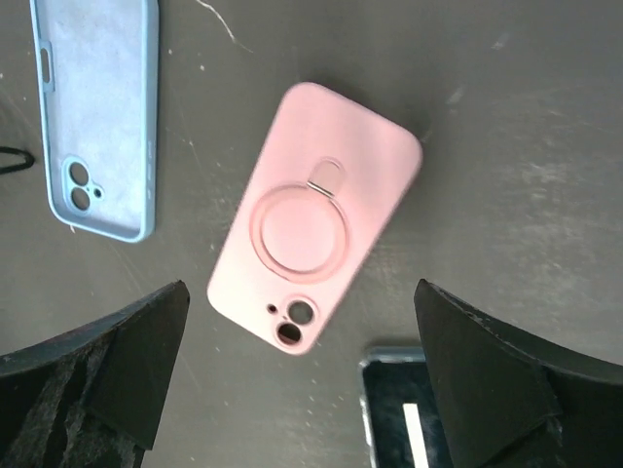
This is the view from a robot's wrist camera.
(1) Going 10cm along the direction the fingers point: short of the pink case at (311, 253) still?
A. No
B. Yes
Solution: A.
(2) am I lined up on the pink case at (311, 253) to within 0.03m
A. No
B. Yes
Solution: A.
